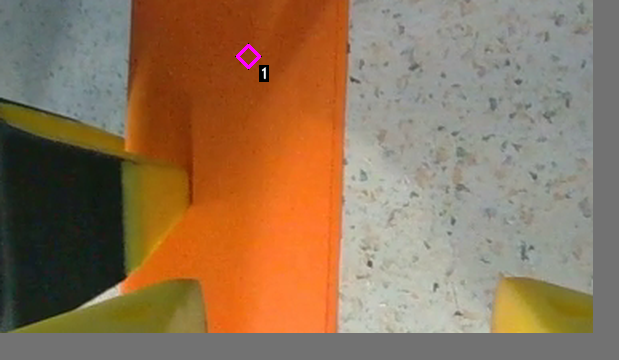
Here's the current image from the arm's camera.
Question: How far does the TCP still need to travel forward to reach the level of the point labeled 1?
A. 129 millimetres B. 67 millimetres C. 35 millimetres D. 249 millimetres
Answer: A. 129 millimetres

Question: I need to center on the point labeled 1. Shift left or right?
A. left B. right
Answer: A. left

